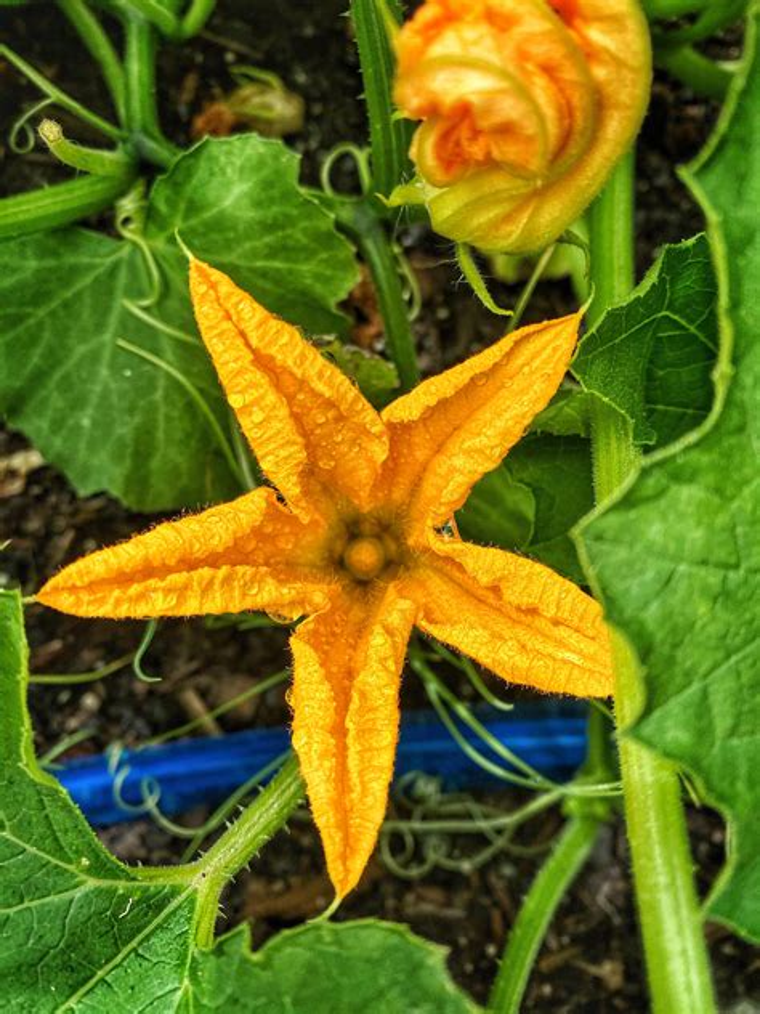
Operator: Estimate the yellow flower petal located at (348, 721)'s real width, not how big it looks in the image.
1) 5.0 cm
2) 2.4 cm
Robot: 2
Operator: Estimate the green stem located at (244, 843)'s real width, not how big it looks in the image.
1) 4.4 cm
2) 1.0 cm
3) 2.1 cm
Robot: 2
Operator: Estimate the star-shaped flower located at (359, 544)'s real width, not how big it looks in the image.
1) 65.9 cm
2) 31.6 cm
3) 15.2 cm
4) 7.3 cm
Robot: 3
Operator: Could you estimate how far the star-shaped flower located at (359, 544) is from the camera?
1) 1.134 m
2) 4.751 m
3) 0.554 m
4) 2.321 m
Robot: 3
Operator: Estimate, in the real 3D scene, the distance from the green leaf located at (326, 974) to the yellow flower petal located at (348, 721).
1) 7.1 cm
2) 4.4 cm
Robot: 1
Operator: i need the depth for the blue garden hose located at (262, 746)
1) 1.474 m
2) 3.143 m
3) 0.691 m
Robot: 3
